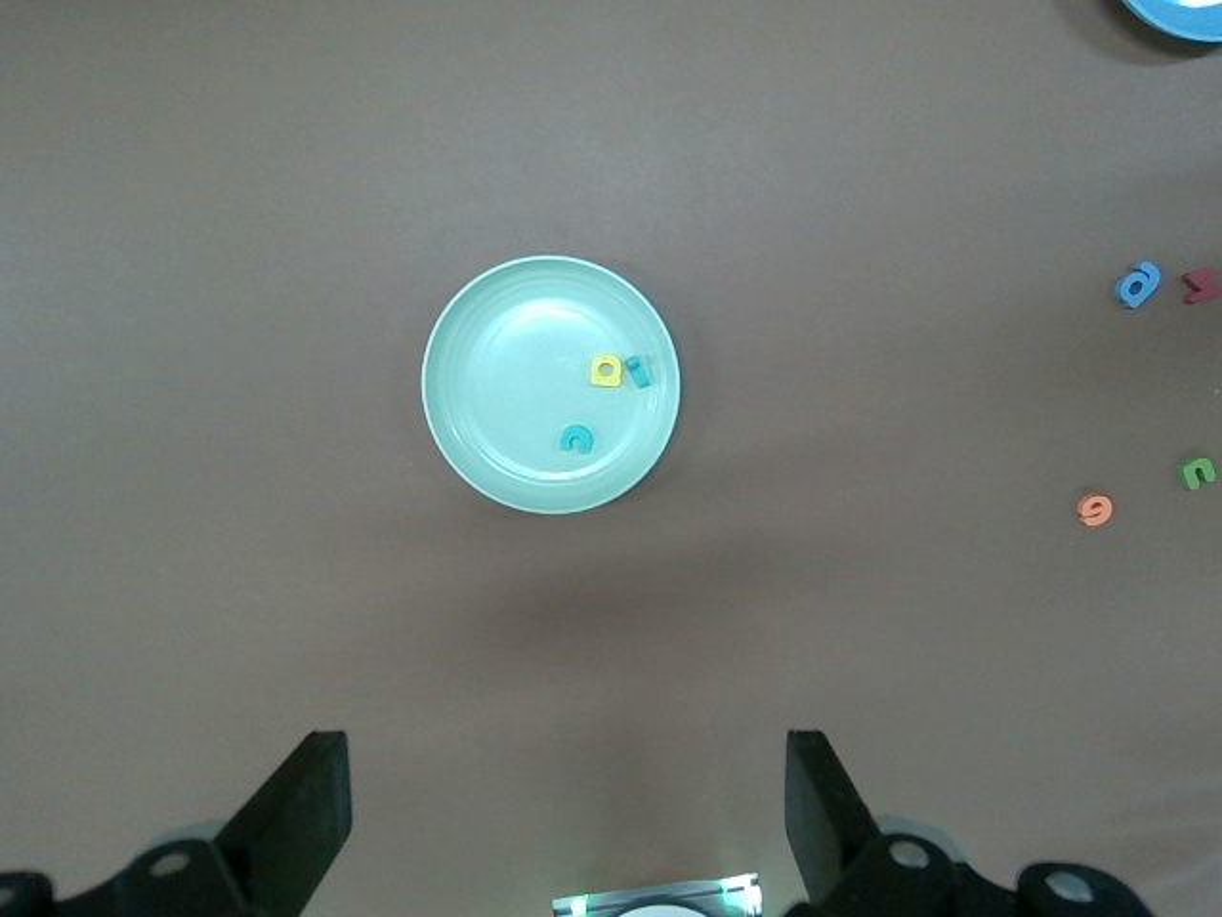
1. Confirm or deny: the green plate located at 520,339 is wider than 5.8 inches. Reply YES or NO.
YES
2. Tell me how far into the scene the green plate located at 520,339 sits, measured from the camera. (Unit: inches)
22.6 inches
